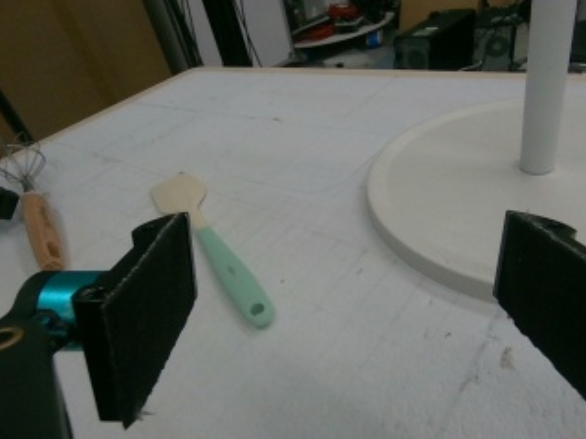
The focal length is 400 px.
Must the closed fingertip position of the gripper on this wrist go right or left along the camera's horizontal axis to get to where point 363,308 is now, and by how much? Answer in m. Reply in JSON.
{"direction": "right", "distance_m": 0.023}

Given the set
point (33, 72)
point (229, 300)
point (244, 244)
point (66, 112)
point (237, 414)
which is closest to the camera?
point (237, 414)

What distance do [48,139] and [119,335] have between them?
61.3 centimetres

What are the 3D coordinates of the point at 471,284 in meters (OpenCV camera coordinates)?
(0.085, 0.031, 0.187)

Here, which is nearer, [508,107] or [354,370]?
[354,370]

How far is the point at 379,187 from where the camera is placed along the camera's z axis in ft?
0.854

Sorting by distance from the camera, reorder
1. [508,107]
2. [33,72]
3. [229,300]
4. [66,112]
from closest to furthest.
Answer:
[229,300], [508,107], [33,72], [66,112]

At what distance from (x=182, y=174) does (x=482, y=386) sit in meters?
0.297

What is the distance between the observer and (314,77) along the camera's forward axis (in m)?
0.515

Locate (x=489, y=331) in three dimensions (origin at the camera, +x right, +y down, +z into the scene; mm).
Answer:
(87, 50, 173)

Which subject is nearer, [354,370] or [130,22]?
[354,370]

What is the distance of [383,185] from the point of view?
26.1cm

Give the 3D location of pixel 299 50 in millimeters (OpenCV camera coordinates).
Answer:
(46, -1183, 2774)

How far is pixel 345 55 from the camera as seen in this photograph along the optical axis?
8.789ft

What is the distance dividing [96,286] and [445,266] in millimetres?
166

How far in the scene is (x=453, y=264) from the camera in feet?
0.635

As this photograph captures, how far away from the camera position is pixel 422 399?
0.157 m

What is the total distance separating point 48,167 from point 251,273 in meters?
0.372

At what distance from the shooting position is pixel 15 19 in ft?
5.317

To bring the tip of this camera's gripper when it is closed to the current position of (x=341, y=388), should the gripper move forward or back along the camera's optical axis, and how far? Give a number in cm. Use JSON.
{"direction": "forward", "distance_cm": 5.7}

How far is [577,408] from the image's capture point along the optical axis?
0.140 metres

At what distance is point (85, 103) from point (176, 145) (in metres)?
1.702

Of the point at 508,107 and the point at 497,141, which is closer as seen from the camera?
the point at 497,141

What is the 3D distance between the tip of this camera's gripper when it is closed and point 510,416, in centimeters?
10.0

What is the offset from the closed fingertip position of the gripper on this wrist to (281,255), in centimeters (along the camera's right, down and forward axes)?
(-1.9, 1.6, 13.6)

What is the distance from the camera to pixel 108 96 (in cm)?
191.3

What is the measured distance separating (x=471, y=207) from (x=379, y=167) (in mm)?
75
